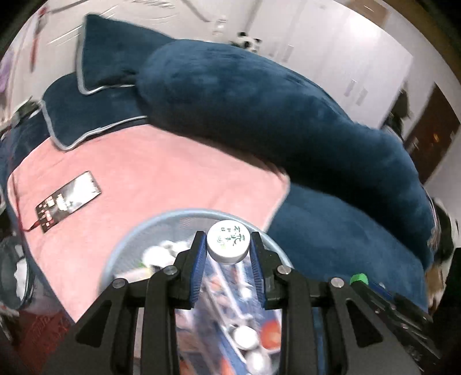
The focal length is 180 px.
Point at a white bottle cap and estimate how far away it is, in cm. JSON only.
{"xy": [228, 238], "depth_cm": 11.8}
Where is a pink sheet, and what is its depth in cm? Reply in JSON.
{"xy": [147, 171], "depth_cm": 36.6}
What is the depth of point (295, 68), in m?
1.275
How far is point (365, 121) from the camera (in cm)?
123.0
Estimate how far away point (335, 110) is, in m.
0.431
